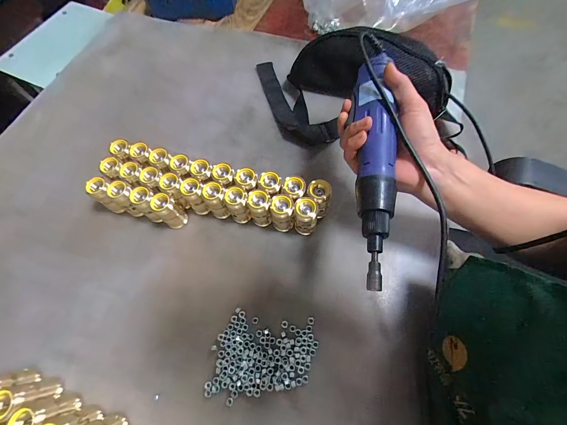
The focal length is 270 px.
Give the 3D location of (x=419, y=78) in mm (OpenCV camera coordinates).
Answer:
(218, -215, 436)

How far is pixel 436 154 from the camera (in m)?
0.271

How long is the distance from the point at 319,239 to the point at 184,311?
20.6 centimetres

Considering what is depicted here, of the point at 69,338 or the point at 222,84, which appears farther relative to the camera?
the point at 222,84

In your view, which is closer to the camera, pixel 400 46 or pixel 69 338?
pixel 69 338

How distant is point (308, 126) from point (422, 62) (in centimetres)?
20.0

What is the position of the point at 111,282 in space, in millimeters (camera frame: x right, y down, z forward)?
(-236, 96, 374)

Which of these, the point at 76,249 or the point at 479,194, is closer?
the point at 479,194

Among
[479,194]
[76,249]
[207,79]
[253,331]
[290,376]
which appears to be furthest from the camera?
[207,79]

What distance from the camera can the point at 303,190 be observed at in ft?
1.256

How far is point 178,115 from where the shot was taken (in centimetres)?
48.6

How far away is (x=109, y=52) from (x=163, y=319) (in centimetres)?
58.5

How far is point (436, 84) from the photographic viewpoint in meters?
0.445

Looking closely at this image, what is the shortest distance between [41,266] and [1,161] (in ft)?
0.703

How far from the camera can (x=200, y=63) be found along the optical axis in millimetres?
519

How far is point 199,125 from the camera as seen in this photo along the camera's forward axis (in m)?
0.478

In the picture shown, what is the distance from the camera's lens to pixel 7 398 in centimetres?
28.1

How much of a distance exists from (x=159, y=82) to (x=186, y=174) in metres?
0.250

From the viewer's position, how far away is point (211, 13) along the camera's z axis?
2.074ft

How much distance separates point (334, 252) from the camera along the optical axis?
1.249 ft

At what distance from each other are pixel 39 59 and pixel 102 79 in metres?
0.440

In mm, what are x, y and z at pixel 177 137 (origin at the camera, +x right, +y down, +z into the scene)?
(-185, -131, 474)

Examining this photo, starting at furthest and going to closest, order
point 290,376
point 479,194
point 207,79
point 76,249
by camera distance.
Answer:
point 207,79
point 76,249
point 290,376
point 479,194
